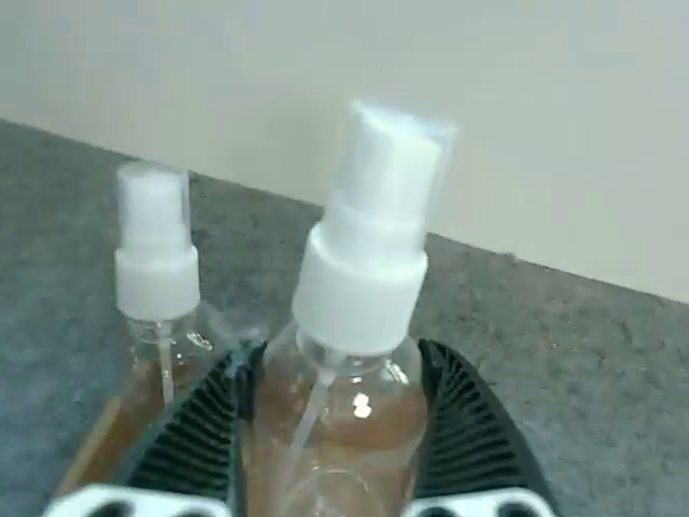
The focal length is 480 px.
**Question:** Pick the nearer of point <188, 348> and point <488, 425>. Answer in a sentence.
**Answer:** Of point <188, 348> and point <488, 425>, nearest the camera position is point <488, 425>.

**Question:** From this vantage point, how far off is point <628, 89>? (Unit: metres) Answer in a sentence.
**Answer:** From the lens, point <628, 89> is about 0.256 m away.

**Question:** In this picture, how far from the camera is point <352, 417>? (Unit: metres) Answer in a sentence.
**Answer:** Point <352, 417> sits 0.104 m from the camera.

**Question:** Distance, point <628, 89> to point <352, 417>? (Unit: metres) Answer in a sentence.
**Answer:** The distance from point <628, 89> to point <352, 417> is 0.243 m.

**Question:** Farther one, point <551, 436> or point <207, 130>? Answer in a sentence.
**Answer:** Looking at point <551, 436> and point <207, 130>, the one further back is point <207, 130>.

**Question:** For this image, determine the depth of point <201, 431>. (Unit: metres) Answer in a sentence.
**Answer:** Looking through the camera, point <201, 431> is about 0.090 m away.

